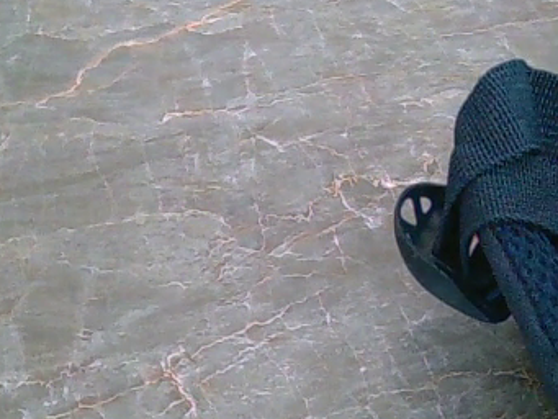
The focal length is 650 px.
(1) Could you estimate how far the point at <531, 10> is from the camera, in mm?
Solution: Along the camera's viewing axis, the point at <531, 10> is 300 mm out.
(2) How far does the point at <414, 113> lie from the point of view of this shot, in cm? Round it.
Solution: From the viewpoint of this photo, the point at <414, 113> is 26 cm away.
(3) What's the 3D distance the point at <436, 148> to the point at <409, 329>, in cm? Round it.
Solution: Taking depth into account, the point at <436, 148> and the point at <409, 329> are 8 cm apart.
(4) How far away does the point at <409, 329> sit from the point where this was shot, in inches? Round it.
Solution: The point at <409, 329> appears at a camera distance of 7 in.
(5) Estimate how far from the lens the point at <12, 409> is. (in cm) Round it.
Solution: The distance between the lens and the point at <12, 409> is 19 cm.
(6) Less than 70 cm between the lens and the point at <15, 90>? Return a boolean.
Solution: true
